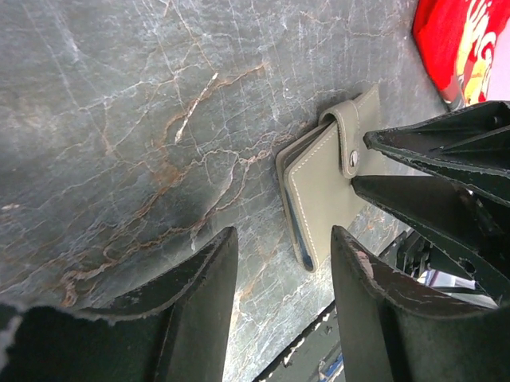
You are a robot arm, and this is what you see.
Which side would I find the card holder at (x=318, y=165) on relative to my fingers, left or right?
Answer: Right.
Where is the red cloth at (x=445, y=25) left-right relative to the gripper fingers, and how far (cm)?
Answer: Right 14.8 cm.
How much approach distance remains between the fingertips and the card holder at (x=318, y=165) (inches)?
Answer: About 1.9 in.
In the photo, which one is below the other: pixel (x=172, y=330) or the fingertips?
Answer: Pixel (x=172, y=330).
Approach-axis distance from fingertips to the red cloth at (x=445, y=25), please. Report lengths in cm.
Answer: About 23.6 cm.
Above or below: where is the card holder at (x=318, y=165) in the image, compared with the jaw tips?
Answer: Above.
